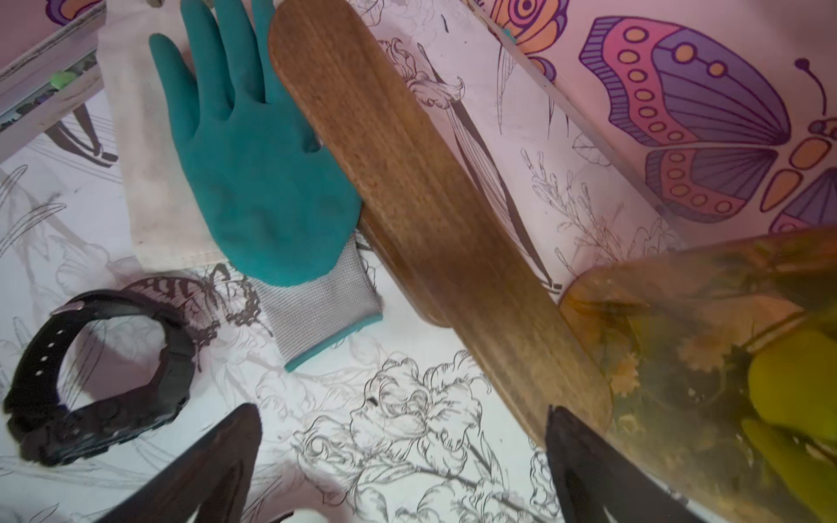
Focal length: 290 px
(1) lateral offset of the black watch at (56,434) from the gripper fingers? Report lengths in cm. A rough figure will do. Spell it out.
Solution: fifteen centimetres left
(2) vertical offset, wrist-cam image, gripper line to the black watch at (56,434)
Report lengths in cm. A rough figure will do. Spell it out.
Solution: four centimetres down
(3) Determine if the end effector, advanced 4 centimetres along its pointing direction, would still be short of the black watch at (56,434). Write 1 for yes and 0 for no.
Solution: 0
